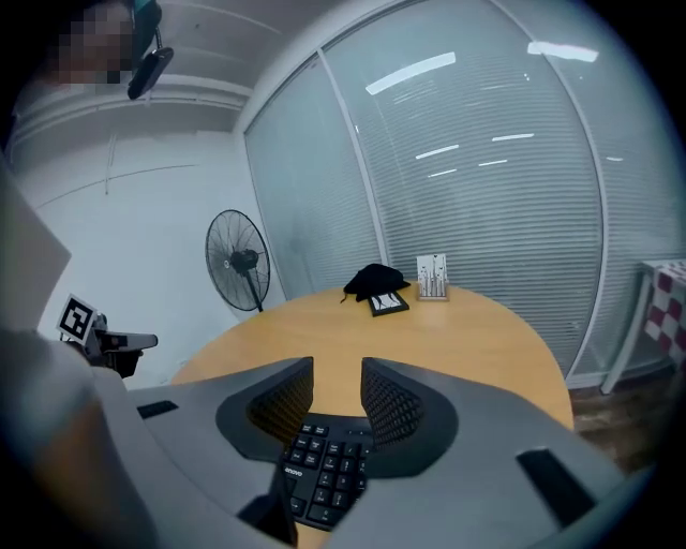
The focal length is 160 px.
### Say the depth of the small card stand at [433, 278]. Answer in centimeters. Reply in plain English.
The estimated depth of the small card stand at [433, 278] from the camera is 46.6 cm.

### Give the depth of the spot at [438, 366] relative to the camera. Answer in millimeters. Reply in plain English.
The spot at [438, 366] sits 234 mm from the camera.

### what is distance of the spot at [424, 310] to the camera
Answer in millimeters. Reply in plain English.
The z-distance from the camera to the spot at [424, 310] is 424 mm.

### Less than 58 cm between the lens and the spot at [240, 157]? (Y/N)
N

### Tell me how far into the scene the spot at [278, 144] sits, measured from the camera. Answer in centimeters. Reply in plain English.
The range from the camera to the spot at [278, 144] is 100.8 cm.

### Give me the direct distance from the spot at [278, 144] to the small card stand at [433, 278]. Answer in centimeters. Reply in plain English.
Taking depth into account, the spot at [278, 144] and the small card stand at [433, 278] are 140.0 cm apart.

